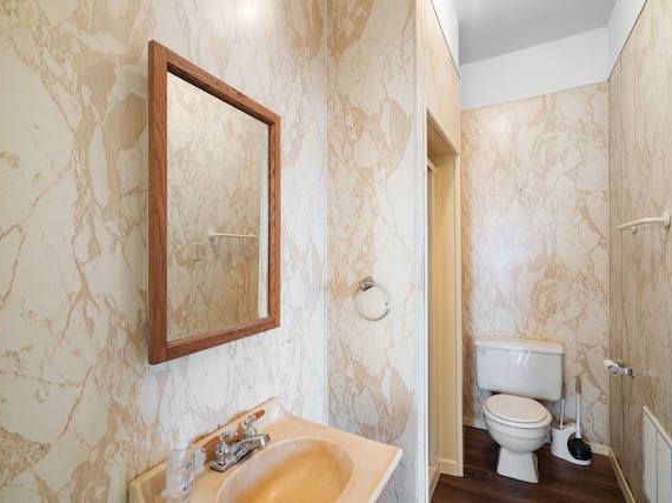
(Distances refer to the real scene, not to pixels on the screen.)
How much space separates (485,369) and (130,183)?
2503 mm

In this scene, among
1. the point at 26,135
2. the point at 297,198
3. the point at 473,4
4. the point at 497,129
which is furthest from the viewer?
the point at 497,129

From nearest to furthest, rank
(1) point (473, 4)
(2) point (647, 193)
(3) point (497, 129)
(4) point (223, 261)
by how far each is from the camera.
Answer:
(4) point (223, 261)
(2) point (647, 193)
(1) point (473, 4)
(3) point (497, 129)

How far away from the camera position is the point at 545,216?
8.12ft

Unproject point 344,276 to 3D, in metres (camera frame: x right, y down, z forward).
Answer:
(0.04, 0.11, 1.47)

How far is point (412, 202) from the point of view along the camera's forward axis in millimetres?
1350

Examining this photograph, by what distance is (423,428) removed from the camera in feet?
4.44

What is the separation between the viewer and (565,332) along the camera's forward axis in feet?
7.95

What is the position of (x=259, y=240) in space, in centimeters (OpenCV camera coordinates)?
(-26, -4, 113)

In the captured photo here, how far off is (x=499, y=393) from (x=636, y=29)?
7.75 ft

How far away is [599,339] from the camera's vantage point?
2.34 m

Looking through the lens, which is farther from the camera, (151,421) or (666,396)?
(666,396)

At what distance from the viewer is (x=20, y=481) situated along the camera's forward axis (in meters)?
0.56

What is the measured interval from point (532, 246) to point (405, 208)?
5.45 feet

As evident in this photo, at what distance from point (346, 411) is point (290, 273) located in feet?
2.27

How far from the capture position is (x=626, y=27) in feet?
6.23

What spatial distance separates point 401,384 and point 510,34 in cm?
251

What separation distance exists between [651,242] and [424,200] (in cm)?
114

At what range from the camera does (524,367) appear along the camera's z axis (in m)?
2.32

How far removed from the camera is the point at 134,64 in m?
0.74

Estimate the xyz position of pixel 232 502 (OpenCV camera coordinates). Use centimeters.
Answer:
(-27, 66, 87)

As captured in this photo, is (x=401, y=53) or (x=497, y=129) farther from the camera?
(x=497, y=129)

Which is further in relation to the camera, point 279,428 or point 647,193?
point 647,193
